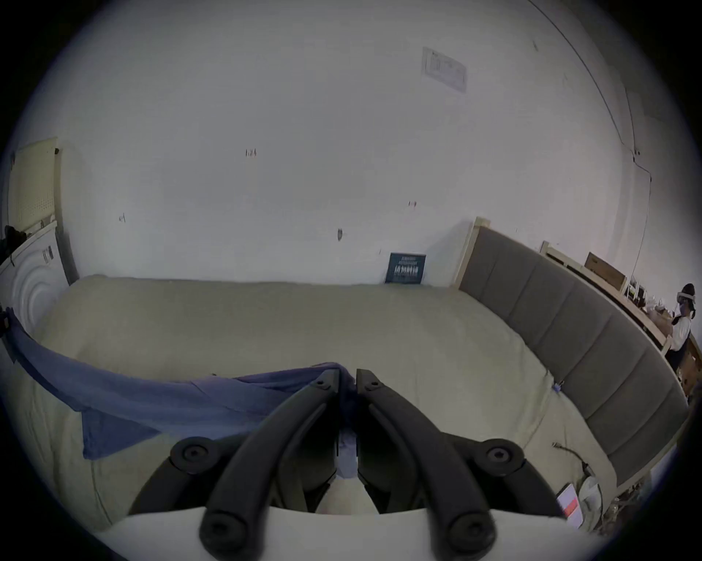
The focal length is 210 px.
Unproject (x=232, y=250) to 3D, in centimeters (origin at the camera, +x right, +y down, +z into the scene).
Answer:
(-44.4, -11.4, 69.6)

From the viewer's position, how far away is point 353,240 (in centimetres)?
78.5

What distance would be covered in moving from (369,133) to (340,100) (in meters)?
0.155

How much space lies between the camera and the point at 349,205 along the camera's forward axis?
71.6 centimetres

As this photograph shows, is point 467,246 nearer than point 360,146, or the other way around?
point 360,146

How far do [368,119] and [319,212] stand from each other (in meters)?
0.379

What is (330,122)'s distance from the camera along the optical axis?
0.558m

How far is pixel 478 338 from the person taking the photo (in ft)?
1.830

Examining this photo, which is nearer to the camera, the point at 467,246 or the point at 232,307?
the point at 232,307

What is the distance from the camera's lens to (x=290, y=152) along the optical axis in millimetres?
585

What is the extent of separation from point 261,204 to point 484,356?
852 millimetres

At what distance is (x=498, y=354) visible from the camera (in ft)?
1.592

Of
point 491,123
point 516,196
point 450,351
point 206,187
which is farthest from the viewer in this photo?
point 516,196

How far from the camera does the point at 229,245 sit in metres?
0.683

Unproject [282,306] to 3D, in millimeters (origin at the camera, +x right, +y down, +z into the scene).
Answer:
(-214, 80, 619)

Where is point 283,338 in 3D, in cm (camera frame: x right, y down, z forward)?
(-17.3, 14.5, 49.9)

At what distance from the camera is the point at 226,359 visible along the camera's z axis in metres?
0.399

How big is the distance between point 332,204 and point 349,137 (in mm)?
248

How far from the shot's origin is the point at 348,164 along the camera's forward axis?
643mm

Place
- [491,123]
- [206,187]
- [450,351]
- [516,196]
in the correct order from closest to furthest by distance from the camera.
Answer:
1. [450,351]
2. [206,187]
3. [491,123]
4. [516,196]

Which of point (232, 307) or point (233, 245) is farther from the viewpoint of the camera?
point (233, 245)

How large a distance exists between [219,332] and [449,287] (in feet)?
2.940

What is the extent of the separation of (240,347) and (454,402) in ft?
1.668
